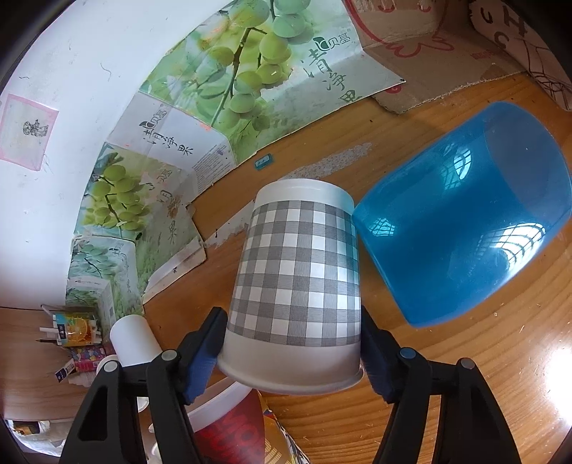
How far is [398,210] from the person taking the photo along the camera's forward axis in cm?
6.7

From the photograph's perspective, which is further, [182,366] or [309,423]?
[309,423]

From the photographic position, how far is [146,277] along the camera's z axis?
24.0cm

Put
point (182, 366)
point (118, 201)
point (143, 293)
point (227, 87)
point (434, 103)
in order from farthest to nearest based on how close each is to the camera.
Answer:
1. point (143, 293)
2. point (118, 201)
3. point (227, 87)
4. point (434, 103)
5. point (182, 366)

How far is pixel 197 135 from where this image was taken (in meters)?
0.169

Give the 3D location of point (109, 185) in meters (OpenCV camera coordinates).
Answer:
(-0.188, -0.070, 0.166)

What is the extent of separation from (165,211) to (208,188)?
79 mm

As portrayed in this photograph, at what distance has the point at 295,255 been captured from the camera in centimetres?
8.2

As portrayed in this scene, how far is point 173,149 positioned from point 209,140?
0.116 feet

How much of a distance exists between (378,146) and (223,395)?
172 millimetres

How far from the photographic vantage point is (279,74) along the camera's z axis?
136mm

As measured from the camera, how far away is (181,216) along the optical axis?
0.209 m

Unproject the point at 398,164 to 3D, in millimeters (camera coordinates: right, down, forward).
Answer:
(67, -54, 116)

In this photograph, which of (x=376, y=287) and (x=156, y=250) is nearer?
(x=376, y=287)

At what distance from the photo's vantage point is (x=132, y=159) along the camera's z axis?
155 millimetres

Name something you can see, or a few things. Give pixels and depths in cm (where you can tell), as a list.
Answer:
- grey-checked paper cup [296,271]: 8.0 cm
- blue plastic cup [461,235]: 5.7 cm
- wooden table [503,351]

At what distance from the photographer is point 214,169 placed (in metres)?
0.191
